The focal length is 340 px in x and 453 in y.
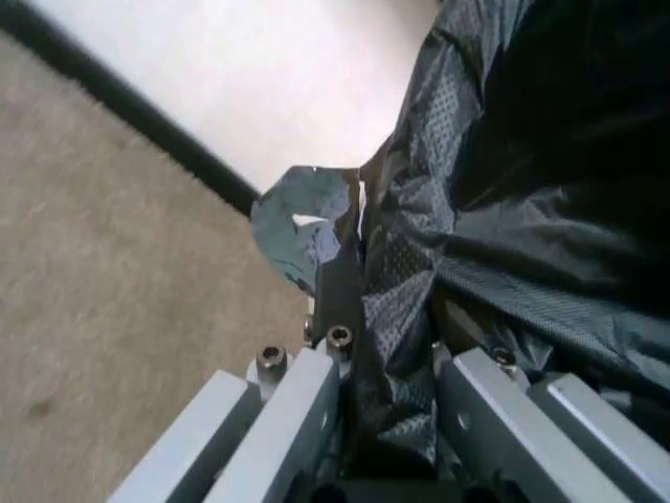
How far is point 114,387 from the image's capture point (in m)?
0.391

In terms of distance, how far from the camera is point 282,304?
23.82 inches

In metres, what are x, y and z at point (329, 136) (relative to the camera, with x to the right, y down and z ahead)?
(-0.003, -0.128, 0.492)

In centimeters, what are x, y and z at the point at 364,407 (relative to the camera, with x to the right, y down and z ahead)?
(0.8, 2.8, 8.3)

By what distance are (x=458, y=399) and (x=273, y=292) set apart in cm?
53.3

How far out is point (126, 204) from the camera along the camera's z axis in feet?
1.510

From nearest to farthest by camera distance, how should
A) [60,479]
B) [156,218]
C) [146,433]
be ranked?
1. [60,479]
2. [146,433]
3. [156,218]

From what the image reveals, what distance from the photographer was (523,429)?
2.64 inches

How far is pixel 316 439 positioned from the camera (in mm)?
78

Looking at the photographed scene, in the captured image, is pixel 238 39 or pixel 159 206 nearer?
pixel 238 39

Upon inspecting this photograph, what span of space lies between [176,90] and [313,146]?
0.196 meters

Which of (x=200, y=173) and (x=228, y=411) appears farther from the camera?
(x=200, y=173)

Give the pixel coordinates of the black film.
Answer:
(503, 211)

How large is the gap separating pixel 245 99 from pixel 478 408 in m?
0.454

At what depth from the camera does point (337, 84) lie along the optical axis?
1.455 feet

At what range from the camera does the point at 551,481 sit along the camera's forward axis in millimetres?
59

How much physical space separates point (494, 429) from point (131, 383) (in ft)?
1.448

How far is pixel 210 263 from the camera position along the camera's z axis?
1.734 ft
